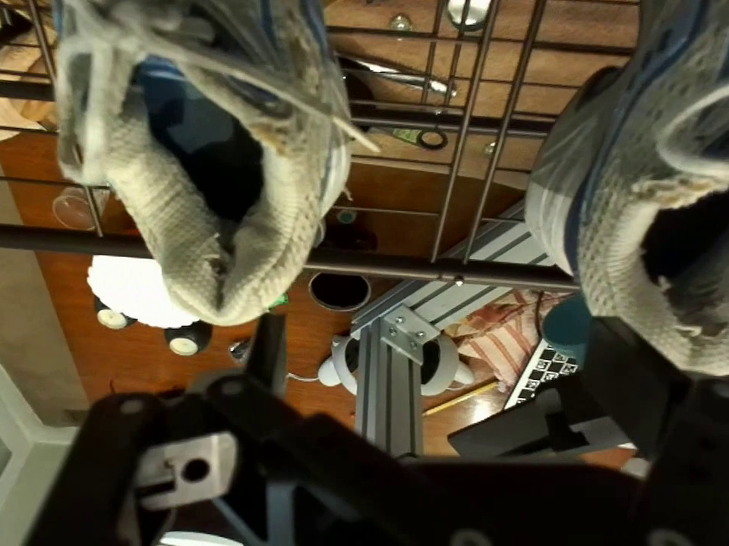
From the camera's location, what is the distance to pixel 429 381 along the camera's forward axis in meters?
0.773

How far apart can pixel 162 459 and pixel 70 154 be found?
4.14 inches

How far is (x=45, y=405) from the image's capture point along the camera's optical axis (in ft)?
7.773

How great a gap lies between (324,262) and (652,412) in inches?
8.14

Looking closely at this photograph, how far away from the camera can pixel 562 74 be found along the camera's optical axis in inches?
21.08

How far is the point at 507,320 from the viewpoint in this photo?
77.4cm

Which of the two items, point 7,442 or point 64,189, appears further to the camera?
point 7,442

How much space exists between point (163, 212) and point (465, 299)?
22.21 inches

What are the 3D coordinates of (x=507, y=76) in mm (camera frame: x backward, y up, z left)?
(-539, 186, -135)

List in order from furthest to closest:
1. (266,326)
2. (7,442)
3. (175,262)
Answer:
(7,442), (175,262), (266,326)

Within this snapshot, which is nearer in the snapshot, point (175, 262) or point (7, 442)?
point (175, 262)

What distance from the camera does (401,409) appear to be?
66.9 cm

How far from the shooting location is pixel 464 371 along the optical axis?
2.779ft

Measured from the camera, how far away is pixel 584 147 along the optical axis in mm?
227

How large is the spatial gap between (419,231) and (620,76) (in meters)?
0.475

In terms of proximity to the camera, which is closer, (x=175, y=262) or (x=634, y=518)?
(x=634, y=518)

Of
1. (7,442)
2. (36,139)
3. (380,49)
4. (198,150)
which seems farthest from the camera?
(7,442)

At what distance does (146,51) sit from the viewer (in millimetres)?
129

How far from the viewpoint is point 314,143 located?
0.177 m

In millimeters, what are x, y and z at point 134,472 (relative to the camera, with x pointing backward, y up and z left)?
(-88, -32, 37)

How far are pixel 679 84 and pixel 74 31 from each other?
15.9 centimetres

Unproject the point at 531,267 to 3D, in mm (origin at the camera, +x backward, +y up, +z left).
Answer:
(-321, 3, -94)

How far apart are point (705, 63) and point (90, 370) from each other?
3.161ft
